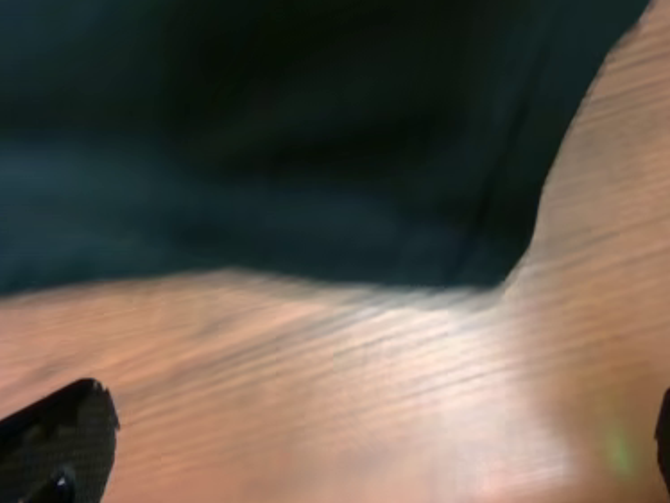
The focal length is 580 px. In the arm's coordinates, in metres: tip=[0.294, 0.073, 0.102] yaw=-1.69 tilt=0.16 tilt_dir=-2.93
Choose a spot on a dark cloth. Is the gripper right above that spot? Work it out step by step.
Dark cloth: pixel (169, 76)
Going straight down, the gripper lands at: (369, 119)
Offset right in the picture: about -0.061 m
Offset up in the picture: about 0.016 m
Picture right, in the arm's axes = (cos(yaw), sin(yaw)) = (cos(-1.69), sin(-1.69)) = (-0.119, -0.993)
Picture up, in the arm's axes = (-sin(yaw), cos(yaw)) = (0.993, -0.119)
Move = offset right * picture right + offset up * picture up = -0.061 * (-0.119, -0.993) + 0.016 * (0.993, -0.119) = (0.023, 0.059) m
New position = tip + move = (0.294, 0.073) + (0.023, 0.059) = (0.317, 0.132) m
Length of the move = sqrt(0.023^2 + 0.059^2) = 0.063 m
Lined up (within 0.02 m)? 0.063 >= 0.02, so no
